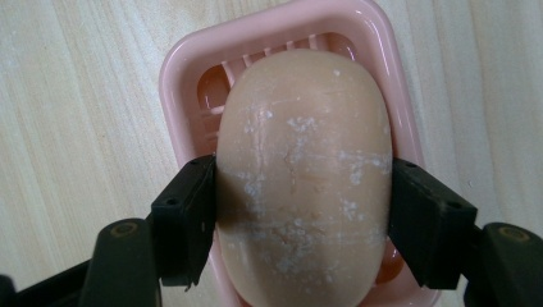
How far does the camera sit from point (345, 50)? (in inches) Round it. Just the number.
4
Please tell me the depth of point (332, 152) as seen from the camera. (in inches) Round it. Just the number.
3
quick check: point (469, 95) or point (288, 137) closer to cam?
point (288, 137)
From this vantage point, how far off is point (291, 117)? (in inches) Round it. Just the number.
3
